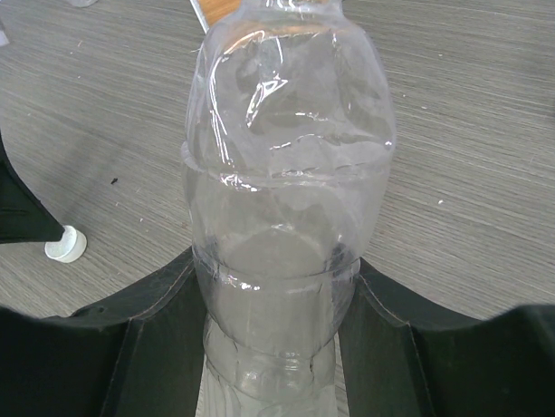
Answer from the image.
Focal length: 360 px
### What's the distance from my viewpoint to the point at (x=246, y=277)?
Roughly 9.9 cm

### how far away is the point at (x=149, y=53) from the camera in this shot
Roughly 42.0 cm

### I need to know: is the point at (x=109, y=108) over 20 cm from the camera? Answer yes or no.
Yes

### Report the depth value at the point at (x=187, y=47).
Roughly 40.8 cm

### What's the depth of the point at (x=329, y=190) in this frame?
Roughly 10.1 cm

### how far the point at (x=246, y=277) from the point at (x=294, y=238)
Roughly 1.7 cm

